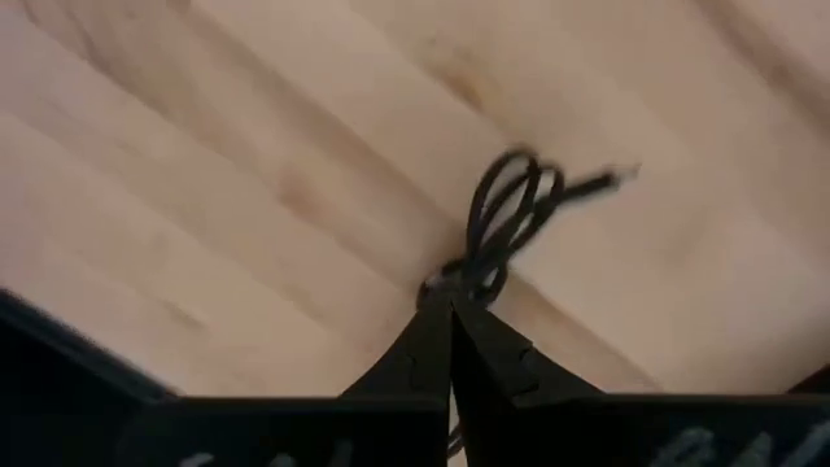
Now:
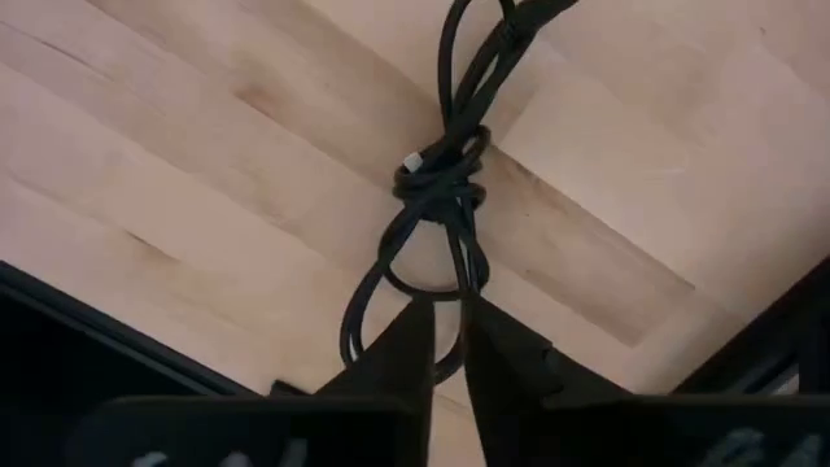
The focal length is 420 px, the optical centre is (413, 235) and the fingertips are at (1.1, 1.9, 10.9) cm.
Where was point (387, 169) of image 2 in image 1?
[409, 275]
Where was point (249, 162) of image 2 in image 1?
[284, 257]
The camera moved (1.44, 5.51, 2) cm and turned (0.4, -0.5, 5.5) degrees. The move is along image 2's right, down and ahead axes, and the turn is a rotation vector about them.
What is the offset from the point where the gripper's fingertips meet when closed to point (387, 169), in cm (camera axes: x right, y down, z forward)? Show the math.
Same point in image 1: (409, 275)
Lens distortion: small
Corrected for the turn = (409, 275) rotated by (-0.4, 0.5, -5.5) degrees = (417, 278)
Disparity in y = 278 − 169 = 109 px
Pixels from centre = 278 − 235 = 43 px
Depth = (focal length × move down − pixels from centre × move ahead) ÷ disparity = (420 × 5.51 − 43 × 2) ÷ 109 = (2314.2 − 86) ÷ 109 = 2228.2 ÷ 109 = 20.4 cm
Right of the camera = (x − centre x) × depth ÷ focal length = (387 − 413) × 20.4 ÷ 420 = -1.3 cm
Down from the camera = (y − centre y) × depth ÷ focal length = (169 − 235) × 20.4 ÷ 420 = -3.2 cm
From the fingertips = (right, down, depth) − fingertips = (-1.3, -3.2, 20.4) − (1.1, 1.9, 10.9) = (-2.4, -5.1, 9.5) cm
Is that point where the fingertips would close? no
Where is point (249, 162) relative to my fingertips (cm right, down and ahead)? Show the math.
Same point in image 1: (284, 257)
Lens distortion: small
Corrected for the turn = (284, 257) rotated by (-0.4, 0.5, -5.5) degrees = (291, 272)
Disparity in y = 272 − 162 = 110 px
Pixels from centre = 272 − 235 = 37 px
Depth = (focal length × move down − pixels from centre × move ahead) ÷ disparity = (420 × 5.51 − 37 × 2) ÷ 110 = (2314.2 − 74) ÷ 110 = 2240.2 ÷ 110 = 20.4 cm
Right of the camera = (x − centre x) × depth ÷ focal length = (249 − 413) × 20.4 ÷ 420 = -8.0 cm
Down from the camera = (y − centre y) × depth ÷ focal length = (162 − 235) × 20.4 ÷ 420 = -3.5 cm
From the fingertips = (right, down, depth) − fingertips = (-8.0, -3.5, 20.4) − (1.1, 1.9, 10.9) = (-9.1, -5.4, 9.5) cm
Is that point where the fingertips would close? no
